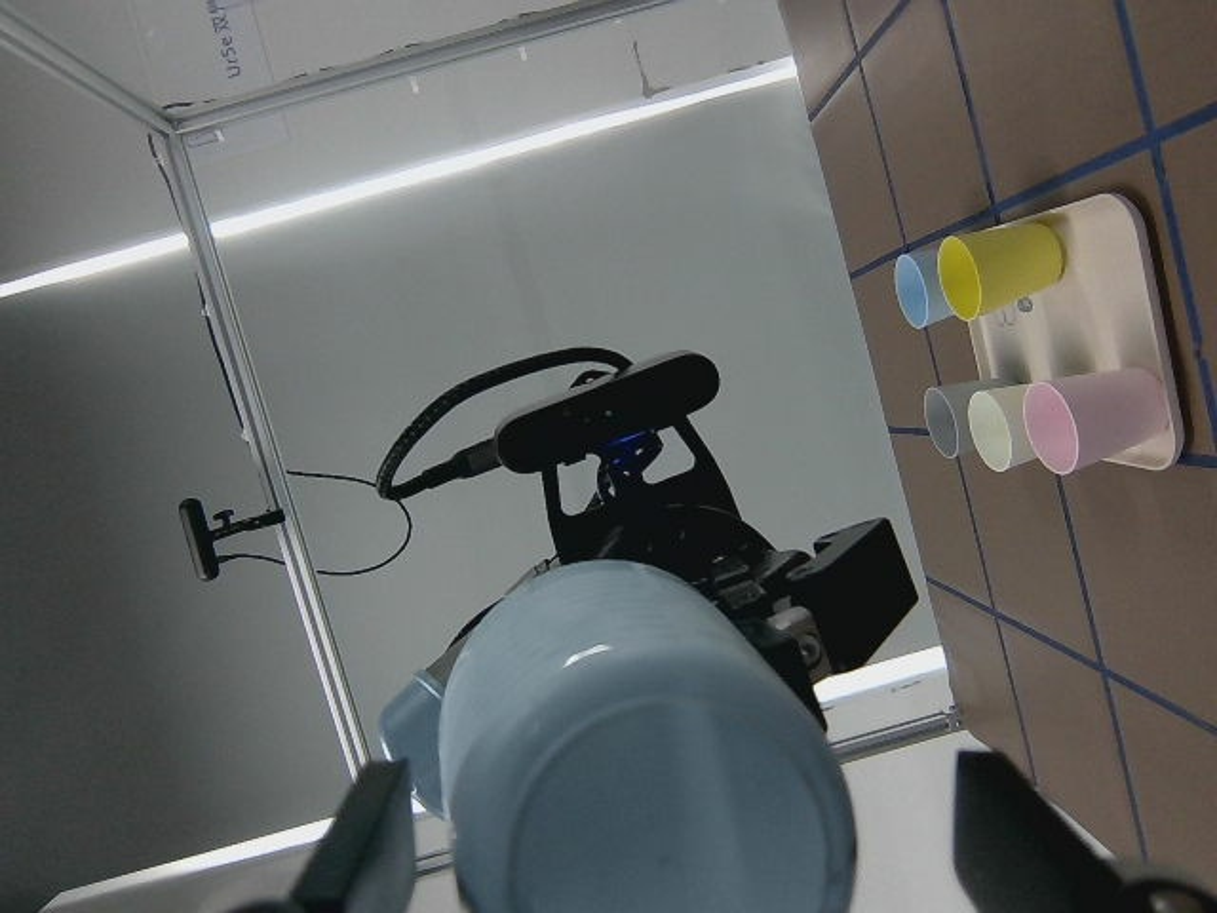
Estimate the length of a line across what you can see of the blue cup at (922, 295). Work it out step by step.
Real span ≈ 7.2 cm
Endpoints: (912, 254), (929, 324)
Span in the image = sqrt((929 - 912)^2 + (324 - 254)^2) = 72 px
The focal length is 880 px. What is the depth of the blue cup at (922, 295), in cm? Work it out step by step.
Depth = focal length * real span / span in the image = 880 * 7.2 / 72 = 88.0 cm
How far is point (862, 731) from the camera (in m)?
1.419
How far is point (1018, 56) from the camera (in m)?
0.746
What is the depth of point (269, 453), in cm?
135.4
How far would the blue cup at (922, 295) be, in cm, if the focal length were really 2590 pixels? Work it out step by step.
Depth = focal length * real span / span in the image = 2590 * 7.2 / 72 = 259.0 cm
